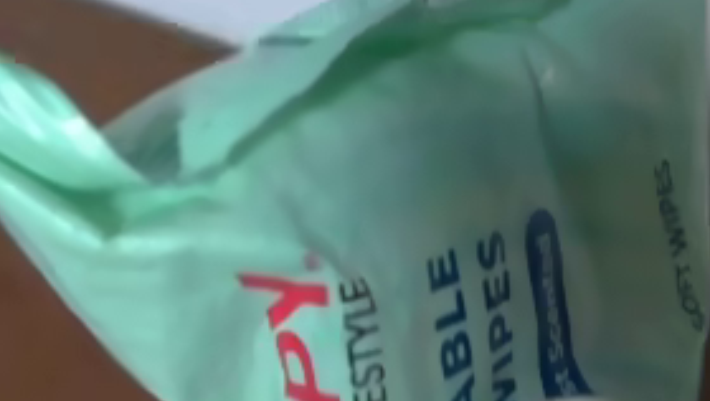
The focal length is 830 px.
Checking: how far is the crumpled pale-green wipes packet near (x=391, y=275) from my camera right now (inches)? 2.6 in.
distance camera the spot at (x=297, y=288)
(Unit: inches) 2.6 in.
Checking: how far is the spot at (x=658, y=128) from my camera right now (inches)? 3.4 in.
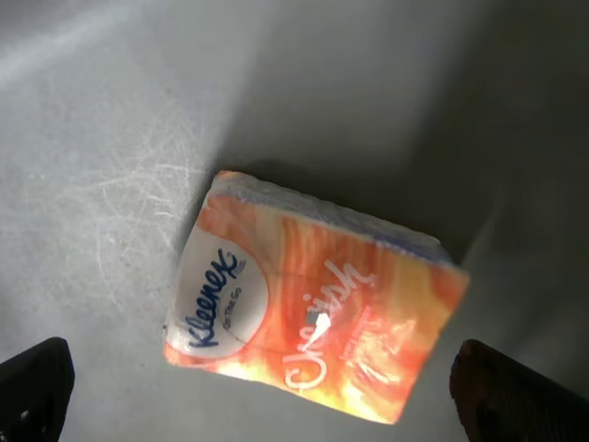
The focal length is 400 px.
Checking: how far is the orange Kleenex tissue pack near (x=318, y=301) from my camera right now (inches)? 4.1 in.
distance camera the spot at (x=273, y=382)
(Unit: inches) 4.4 in.
Checking: how far is the spot at (x=404, y=379) from my camera right now (inches)? 4.4 in.
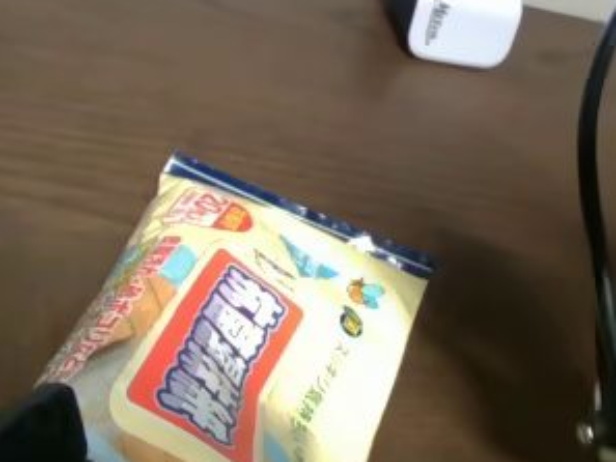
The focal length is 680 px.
Checking: how far is the spot at (x=386, y=369) from my camera right now (inches)? 10.9 in.
distance camera the yellow snack bag near (x=252, y=355)
(Unit: inches) 9.4 in.
Checking: how far is the spot at (x=554, y=199) from my camera right now (inches)? 16.4 in.
